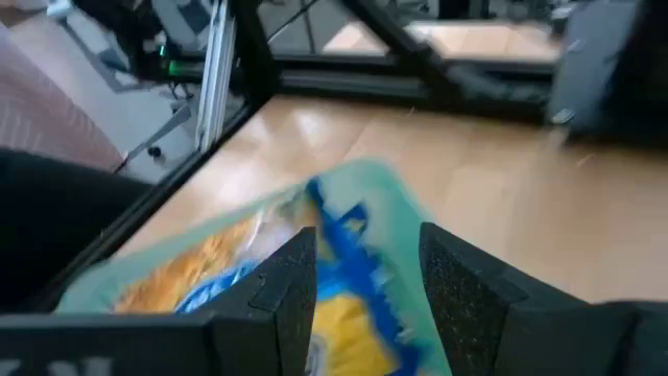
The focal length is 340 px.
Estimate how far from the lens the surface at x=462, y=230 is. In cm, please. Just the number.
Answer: 23.2
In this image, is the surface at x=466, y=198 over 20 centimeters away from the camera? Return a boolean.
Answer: true
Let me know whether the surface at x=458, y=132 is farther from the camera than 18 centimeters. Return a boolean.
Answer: true
